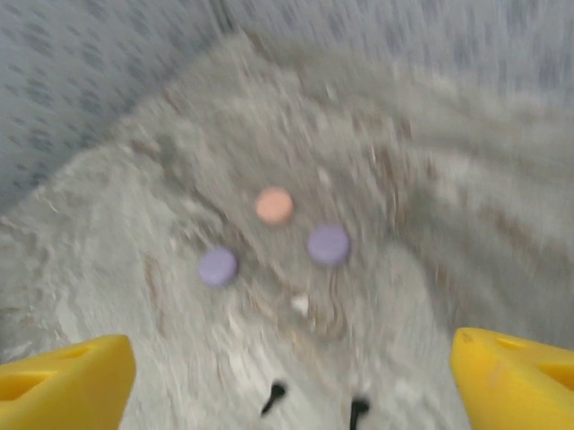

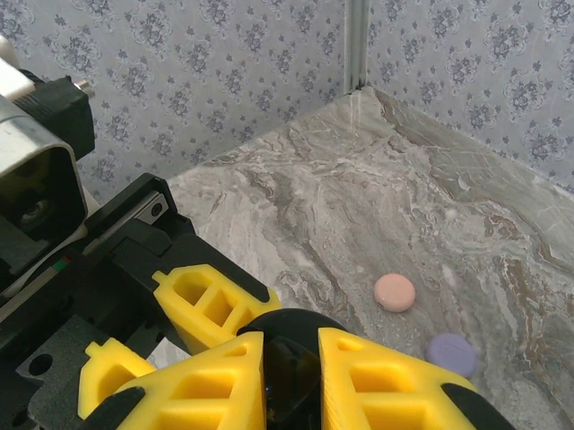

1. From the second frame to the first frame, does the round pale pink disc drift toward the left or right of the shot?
left
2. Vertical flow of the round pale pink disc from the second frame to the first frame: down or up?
up
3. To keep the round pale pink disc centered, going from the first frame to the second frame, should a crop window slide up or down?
down
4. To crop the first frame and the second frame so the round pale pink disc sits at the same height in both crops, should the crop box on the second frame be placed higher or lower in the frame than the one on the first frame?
lower
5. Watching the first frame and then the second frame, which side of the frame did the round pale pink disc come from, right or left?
left
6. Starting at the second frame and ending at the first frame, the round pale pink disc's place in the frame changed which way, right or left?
left
